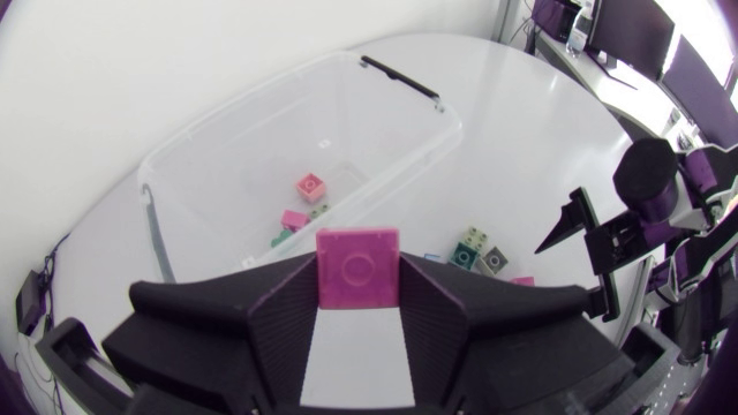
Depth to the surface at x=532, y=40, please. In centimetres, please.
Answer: I'd say 99 cm.
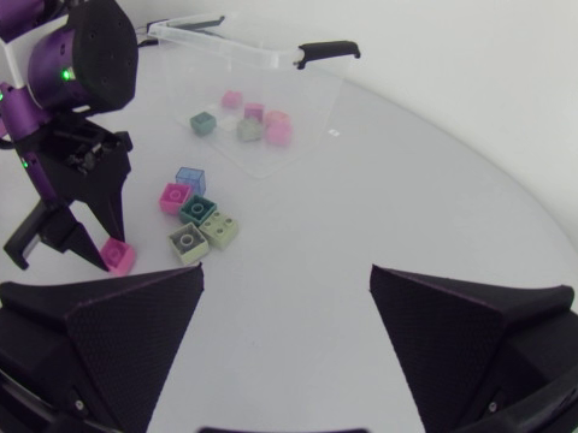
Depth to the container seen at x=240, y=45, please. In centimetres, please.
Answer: I'd say 22 cm.
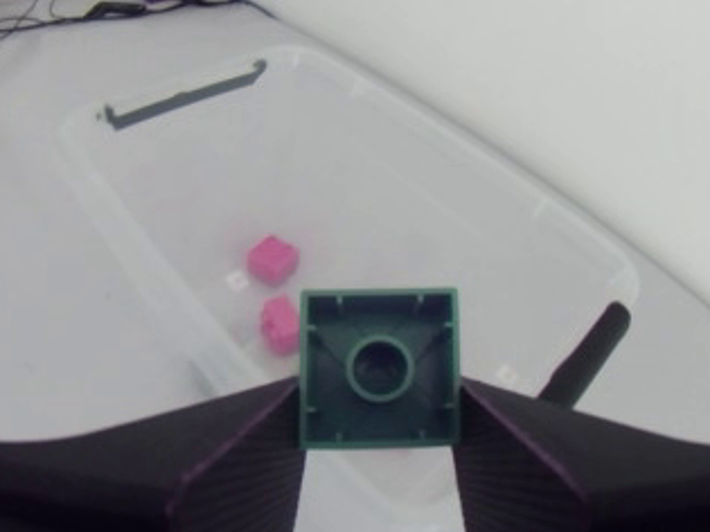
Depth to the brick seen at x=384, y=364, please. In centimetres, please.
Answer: I'd say 10 cm.
